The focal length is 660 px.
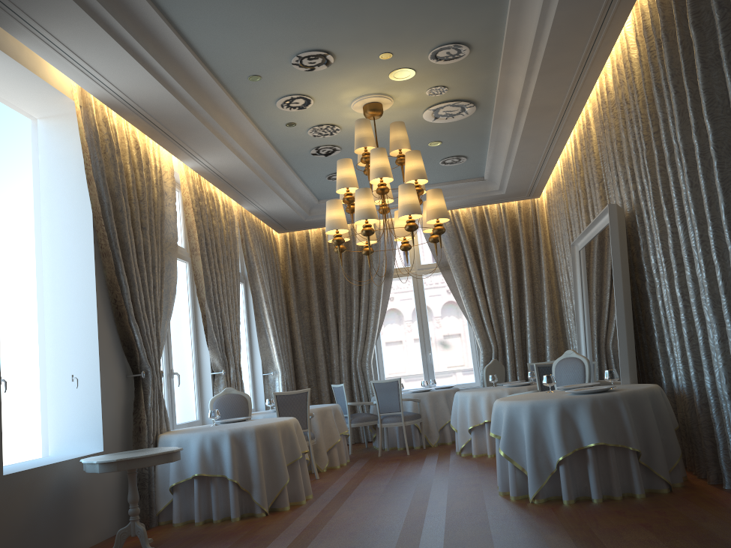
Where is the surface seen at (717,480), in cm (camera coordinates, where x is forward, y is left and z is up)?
(543, -287, -168)

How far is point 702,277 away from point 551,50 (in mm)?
2593

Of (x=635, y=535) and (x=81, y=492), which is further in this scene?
(x=81, y=492)

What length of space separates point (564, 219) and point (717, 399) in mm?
5731

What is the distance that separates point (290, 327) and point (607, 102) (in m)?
7.16

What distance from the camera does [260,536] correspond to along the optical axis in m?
5.38

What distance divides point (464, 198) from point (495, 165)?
124 cm

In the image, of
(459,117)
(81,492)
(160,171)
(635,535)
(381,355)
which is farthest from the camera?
(381,355)

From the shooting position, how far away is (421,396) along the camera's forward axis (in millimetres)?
10430

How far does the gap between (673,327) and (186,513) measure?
4798 millimetres

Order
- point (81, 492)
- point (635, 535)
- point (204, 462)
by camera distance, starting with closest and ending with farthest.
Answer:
point (635, 535) < point (81, 492) < point (204, 462)

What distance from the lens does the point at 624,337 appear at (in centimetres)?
648

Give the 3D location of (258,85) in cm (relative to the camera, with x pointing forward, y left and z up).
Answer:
(702, 113, 199)

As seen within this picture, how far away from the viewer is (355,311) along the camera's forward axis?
1234 centimetres

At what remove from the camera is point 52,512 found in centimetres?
523

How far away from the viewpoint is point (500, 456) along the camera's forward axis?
603 centimetres

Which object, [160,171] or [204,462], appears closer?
[204,462]

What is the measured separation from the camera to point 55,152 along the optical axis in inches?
258

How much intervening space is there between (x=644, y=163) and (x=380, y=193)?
2623 mm

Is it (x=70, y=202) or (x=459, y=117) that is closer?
(x=70, y=202)

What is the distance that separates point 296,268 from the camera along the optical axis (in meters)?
12.8

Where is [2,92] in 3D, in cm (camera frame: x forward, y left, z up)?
(602, 328, 164)

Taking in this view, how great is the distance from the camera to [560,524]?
4.72m
